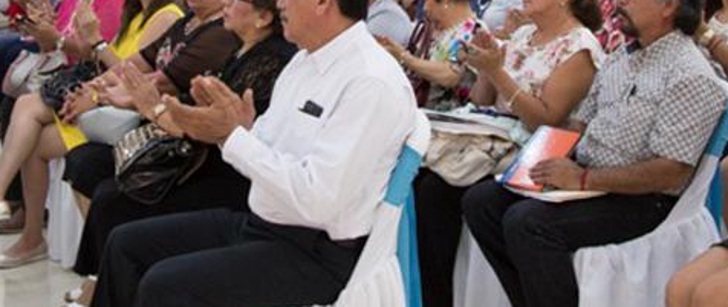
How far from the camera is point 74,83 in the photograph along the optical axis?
17.3 feet

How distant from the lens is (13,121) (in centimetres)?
546

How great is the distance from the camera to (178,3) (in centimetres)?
543

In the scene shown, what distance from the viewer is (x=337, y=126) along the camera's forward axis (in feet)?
9.49

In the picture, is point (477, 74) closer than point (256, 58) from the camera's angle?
No

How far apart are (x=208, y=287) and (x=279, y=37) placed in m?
1.18

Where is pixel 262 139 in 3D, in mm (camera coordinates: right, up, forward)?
(-240, 33, 3217)

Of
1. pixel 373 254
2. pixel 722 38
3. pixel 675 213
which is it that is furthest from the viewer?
pixel 722 38

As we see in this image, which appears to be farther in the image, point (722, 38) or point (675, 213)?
point (722, 38)

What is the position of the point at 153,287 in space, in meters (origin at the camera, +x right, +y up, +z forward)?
(-0.45, -0.29, 2.91)

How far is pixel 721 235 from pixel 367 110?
145 centimetres

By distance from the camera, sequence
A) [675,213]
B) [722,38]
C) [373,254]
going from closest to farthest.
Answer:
[373,254], [675,213], [722,38]

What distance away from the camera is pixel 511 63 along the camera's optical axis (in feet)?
14.0

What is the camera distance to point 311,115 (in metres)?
3.01

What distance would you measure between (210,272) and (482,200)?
1.16 m

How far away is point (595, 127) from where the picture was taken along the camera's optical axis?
374 cm

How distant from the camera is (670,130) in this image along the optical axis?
11.6ft

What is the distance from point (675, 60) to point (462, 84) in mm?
1212

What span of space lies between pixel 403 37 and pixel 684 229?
6.51ft

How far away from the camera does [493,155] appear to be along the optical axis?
13.3 ft

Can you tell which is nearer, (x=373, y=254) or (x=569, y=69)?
(x=373, y=254)

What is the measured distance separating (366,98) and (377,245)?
1.18ft

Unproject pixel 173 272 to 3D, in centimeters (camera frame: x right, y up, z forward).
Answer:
(-41, -26, 294)
